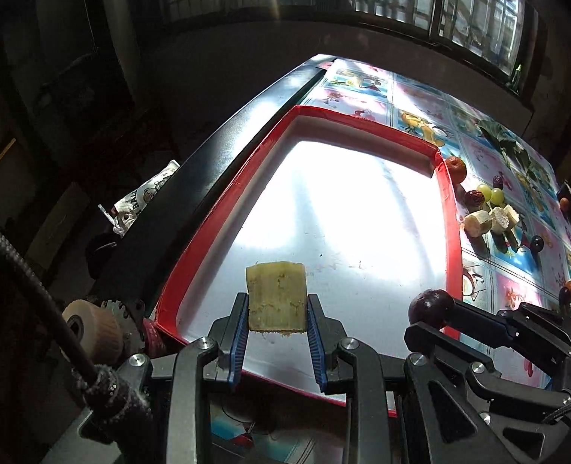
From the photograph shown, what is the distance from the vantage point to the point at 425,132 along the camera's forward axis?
31.7cm

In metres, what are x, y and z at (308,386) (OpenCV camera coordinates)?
(0.016, 0.104, 0.131)

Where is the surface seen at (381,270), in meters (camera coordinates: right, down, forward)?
(0.080, 0.031, 0.178)

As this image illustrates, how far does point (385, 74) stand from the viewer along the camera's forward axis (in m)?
0.446

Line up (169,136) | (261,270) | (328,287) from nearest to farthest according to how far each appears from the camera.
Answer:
(261,270) < (328,287) < (169,136)

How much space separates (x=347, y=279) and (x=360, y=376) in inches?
4.58

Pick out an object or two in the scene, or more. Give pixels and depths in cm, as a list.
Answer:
- red-rimmed white tray [450, 226]: 17.9 cm
- plum [430, 311]: 10.6 cm
- pale yellow sugarcane chunk [276, 296]: 10.6 cm

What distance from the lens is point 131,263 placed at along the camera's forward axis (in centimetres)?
18.0

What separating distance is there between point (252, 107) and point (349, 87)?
0.225m

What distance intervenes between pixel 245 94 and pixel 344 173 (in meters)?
1.463

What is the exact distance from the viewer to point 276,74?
1.188m

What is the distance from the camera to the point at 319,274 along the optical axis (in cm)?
17.7

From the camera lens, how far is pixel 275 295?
10.6 cm

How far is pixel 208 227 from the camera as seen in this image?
0.175m

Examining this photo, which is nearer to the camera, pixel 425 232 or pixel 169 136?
pixel 425 232

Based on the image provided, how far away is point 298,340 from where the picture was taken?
0.488 ft

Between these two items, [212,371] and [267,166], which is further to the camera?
[267,166]

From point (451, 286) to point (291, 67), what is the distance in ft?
4.653
